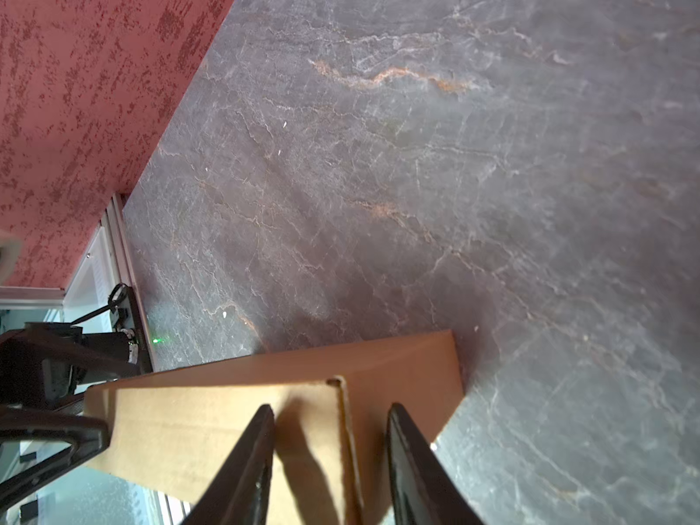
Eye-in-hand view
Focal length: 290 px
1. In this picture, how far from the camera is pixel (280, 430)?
9.3 cm
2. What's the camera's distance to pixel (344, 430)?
8.3 cm
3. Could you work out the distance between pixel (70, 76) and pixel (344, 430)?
59.6 cm
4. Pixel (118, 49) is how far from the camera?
40.7 cm
